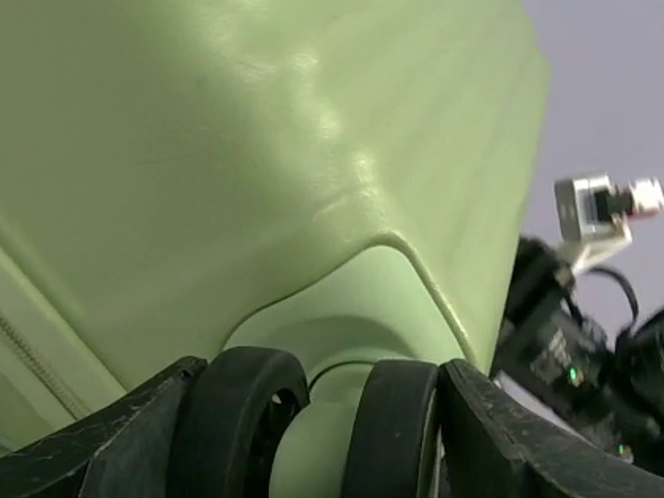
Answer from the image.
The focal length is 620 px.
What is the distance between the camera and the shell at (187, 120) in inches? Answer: 6.0
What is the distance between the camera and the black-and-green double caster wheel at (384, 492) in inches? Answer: 4.0
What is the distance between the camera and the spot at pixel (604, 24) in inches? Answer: 28.1
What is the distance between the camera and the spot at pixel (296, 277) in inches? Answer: 6.4
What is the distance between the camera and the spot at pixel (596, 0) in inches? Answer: 28.2
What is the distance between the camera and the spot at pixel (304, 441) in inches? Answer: 4.7
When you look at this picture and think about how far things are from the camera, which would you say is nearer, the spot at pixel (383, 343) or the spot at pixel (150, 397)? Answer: spot at pixel (150, 397)
